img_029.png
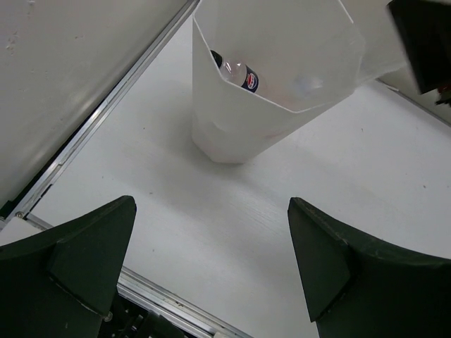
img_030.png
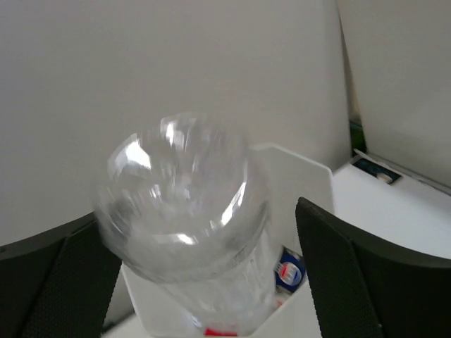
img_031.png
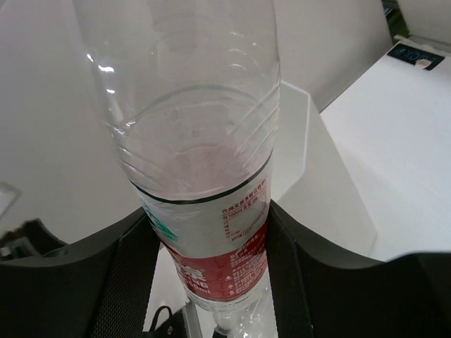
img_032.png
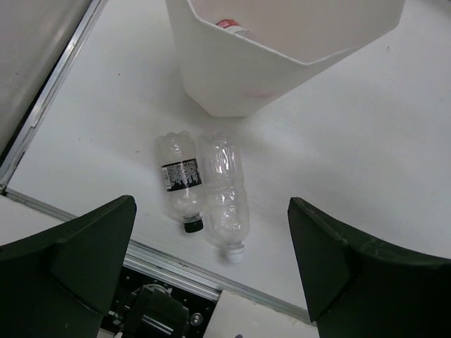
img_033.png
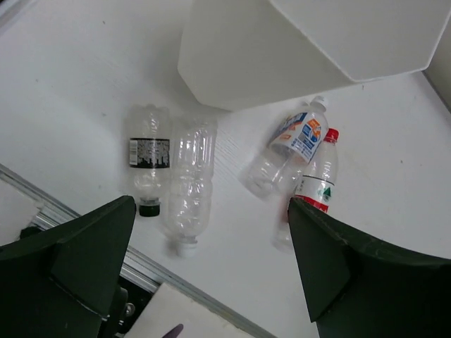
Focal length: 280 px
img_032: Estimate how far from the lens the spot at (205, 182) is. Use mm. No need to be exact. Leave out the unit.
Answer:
438
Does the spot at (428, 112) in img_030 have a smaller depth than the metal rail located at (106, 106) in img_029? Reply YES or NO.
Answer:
YES
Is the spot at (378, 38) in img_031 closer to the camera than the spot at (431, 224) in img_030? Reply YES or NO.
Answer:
NO
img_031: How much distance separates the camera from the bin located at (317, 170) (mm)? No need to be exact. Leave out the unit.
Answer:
263
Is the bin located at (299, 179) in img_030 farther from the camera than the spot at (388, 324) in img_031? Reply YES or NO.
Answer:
YES
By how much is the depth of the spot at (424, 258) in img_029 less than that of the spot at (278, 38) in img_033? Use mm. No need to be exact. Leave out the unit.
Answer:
126
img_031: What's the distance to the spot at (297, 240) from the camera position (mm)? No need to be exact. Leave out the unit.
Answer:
89
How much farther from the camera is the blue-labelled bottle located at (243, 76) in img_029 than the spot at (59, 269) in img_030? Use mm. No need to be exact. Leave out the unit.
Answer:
415
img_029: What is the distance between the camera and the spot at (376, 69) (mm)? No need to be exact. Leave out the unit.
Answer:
349
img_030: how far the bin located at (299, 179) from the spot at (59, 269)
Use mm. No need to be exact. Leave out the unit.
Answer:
234
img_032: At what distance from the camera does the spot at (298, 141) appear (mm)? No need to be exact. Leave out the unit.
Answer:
502
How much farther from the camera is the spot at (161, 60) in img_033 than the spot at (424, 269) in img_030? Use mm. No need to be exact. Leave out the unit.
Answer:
370
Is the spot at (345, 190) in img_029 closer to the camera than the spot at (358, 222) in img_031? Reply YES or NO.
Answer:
NO
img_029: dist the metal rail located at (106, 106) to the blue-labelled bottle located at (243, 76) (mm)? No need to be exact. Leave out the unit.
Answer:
280
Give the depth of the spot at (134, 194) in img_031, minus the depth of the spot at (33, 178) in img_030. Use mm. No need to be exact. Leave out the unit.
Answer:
251
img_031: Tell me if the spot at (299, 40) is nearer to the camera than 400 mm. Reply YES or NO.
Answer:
NO
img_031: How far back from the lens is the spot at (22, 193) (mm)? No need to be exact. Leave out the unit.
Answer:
561
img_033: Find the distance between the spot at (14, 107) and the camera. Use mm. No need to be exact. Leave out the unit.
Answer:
357
